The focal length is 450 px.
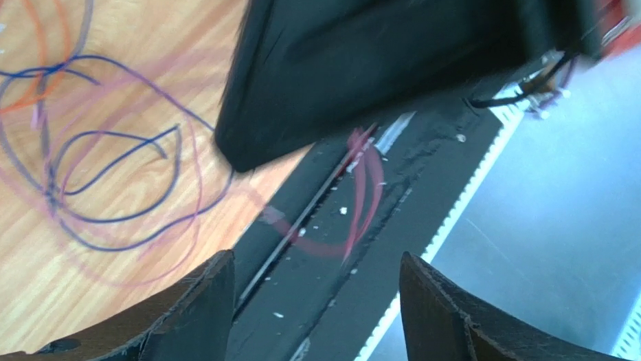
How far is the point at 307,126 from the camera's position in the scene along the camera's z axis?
0.369 feet

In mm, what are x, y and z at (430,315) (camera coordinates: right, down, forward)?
(26, 33, 105)

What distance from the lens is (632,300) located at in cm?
59.5

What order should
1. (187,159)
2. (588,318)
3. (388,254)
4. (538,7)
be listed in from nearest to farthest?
1. (538,7)
2. (187,159)
3. (388,254)
4. (588,318)

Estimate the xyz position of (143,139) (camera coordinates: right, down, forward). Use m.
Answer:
(-0.129, -0.030, 0.325)

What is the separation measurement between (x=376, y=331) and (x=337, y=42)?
354 millimetres

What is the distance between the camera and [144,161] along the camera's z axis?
325mm

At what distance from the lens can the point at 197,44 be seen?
0.343 metres

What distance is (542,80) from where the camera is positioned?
0.509m

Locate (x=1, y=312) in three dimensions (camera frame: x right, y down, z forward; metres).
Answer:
(-0.209, 0.086, 0.284)

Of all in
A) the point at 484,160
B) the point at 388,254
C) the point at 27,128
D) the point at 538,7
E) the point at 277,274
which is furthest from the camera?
the point at 484,160

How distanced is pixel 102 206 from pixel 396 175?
25.2 cm

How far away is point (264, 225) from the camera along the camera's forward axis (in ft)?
1.234

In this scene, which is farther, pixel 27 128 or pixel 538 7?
pixel 27 128

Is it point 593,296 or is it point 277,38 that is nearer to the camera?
point 277,38

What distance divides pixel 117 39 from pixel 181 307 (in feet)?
0.924

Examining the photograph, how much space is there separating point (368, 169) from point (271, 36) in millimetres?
316

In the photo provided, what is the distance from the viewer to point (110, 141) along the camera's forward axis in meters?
0.315

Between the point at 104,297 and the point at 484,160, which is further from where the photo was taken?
the point at 484,160

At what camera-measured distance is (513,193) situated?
49.0 cm

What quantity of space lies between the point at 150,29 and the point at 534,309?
1.596 feet

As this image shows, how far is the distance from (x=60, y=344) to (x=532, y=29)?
0.105m

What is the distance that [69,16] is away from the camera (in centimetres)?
30.5
